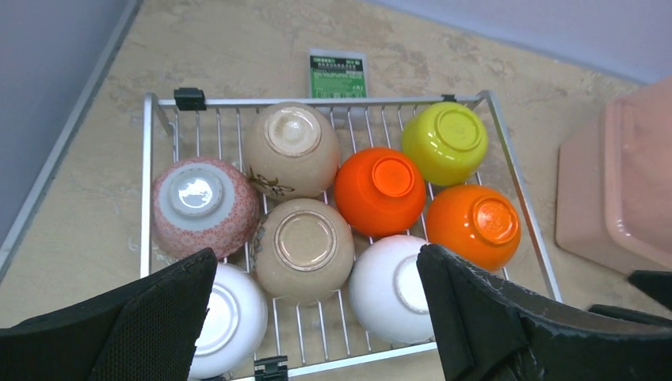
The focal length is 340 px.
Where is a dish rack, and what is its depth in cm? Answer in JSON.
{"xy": [194, 122], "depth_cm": 44.5}
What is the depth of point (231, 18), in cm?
51.7
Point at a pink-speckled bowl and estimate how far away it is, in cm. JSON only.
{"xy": [204, 196], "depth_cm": 31.5}
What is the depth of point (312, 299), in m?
0.333
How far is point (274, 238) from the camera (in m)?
0.313
